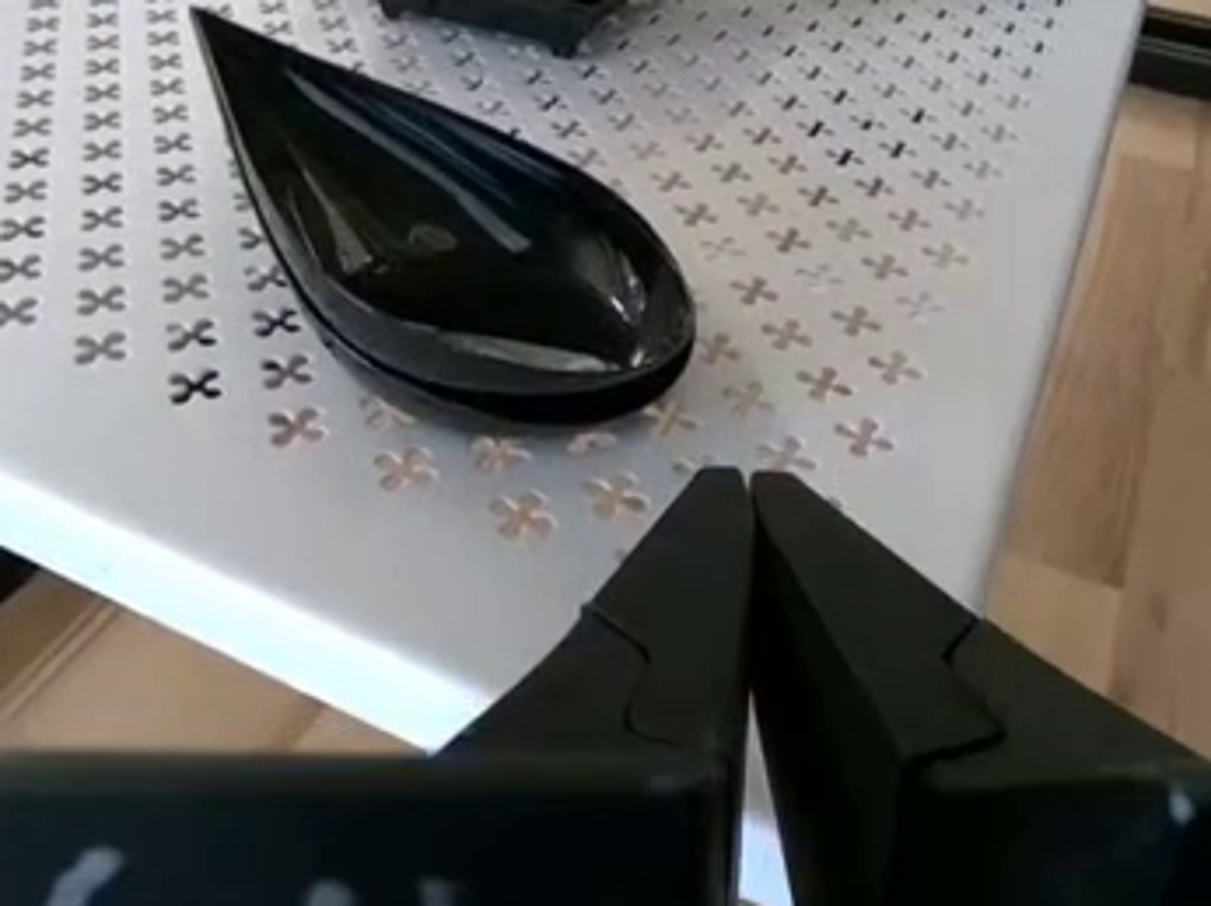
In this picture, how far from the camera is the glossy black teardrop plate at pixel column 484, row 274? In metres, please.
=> 0.158 metres
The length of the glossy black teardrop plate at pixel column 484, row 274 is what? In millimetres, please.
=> 65 millimetres
